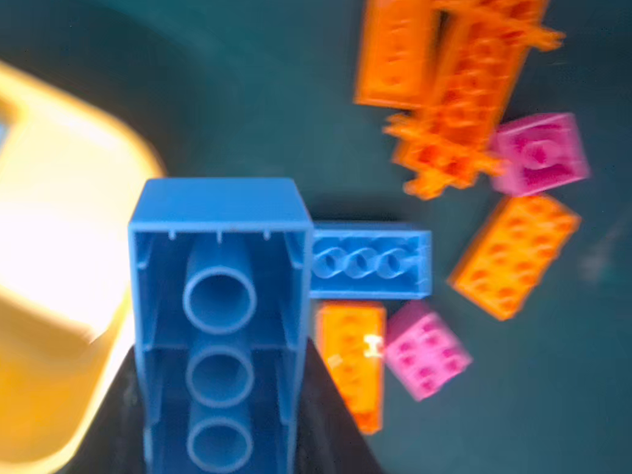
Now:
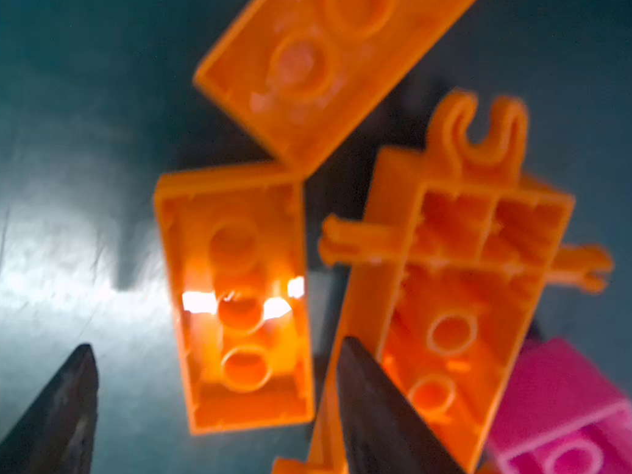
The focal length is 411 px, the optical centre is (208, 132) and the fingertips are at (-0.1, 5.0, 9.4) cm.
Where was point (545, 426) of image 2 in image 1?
[524, 123]
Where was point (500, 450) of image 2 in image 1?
[500, 132]
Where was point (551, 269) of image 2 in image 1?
[531, 29]
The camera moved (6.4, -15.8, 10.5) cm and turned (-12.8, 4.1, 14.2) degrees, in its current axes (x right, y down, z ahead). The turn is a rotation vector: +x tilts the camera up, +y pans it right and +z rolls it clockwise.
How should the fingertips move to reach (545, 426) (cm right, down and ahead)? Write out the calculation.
Match in image 1: (524, 123)
Lens distortion: small
Corrected for the turn = (524, 123) rotated by (12.8, -4.1, -14.2) degrees = (471, -42)
Disparity in y = -42 - 426 = -468 px
Pixels from centre = -42 - 132 = -174 px
Depth = (focal length · move down - pixels from centre · move ahead) / disparity = (411 · (-15.8) - (-174) · 10.5) / (-468) = (-6493.8 - (-1827)) / (-468) = -4666.8 / (-468) = 10.0 cm
Right of the camera ≈ 8.2 cm
Down from the camera ≈ 6.7 cm
Offset = (right, down, depth) - fingertips = (8.2, 6.7, 10.0) - (-0.1, 5.0, 9.4) = (8.3, 1.7, 0.6) cm
Is that point where the fingertips would close? no
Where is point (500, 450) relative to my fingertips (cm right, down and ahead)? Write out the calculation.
Match in image 1: (500, 132)
Lens distortion: small
Corrected for the turn = (500, 132) rotated by (12.8, -4.1, -14.2) degrees = (450, -27)
Disparity in y = -27 - 450 = -477 px
Pixels from centre = -27 - 132 = -159 px
Depth = (focal length · move down - pixels from centre · move ahead) / disparity = (411 · (-15.8) - (-159) · 10.5) / (-477) = (-6493.8 - (-1669.5)) / (-477) = -4824.3 / (-477) = 10.1 cm
Right of the camera ≈ 7.2 cm
Down from the camera ≈ 7.4 cm
Offset = (right, down, depth) - fingertips = (7.2, 7.4, 10.1) - (-0.1, 5.0, 9.4) = (7.3, 2.4, 0.7) cm
Is that point where the fingertips would close? no
